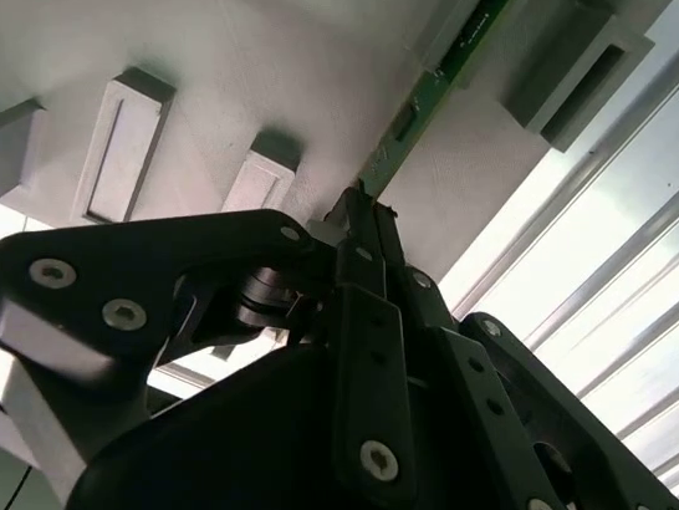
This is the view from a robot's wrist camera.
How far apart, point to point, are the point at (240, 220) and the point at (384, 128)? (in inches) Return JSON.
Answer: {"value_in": 2.9}
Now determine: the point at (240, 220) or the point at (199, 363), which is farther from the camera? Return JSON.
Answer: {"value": "point at (199, 363)"}
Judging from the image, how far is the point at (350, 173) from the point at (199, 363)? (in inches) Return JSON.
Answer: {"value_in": 5.0}
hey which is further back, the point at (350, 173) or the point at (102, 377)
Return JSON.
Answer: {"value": "point at (350, 173)"}
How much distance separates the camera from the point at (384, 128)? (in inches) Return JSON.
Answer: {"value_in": 6.6}
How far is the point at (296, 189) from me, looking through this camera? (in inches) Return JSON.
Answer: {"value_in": 7.1}
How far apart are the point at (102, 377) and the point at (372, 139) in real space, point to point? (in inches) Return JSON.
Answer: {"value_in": 4.9}
